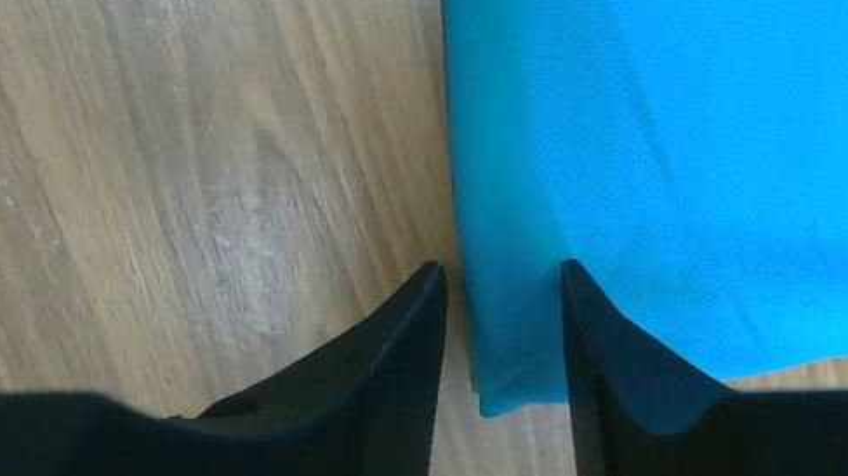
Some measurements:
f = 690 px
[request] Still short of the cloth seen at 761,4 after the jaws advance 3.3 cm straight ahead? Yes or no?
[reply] yes
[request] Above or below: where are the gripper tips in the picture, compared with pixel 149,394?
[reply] above
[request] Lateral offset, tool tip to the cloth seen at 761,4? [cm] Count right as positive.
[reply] 5.7
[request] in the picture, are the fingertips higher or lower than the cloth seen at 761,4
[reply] lower
